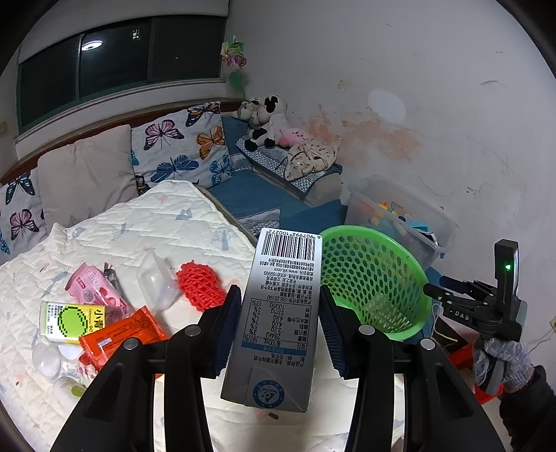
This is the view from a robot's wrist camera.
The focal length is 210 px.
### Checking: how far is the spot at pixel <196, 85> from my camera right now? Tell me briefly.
Roughly 57.2 inches.

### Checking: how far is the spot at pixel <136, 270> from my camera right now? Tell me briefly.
Roughly 12.0 inches.

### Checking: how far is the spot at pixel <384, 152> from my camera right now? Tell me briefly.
Roughly 34.2 inches.

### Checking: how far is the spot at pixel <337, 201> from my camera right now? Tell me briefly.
Roughly 44.7 inches.

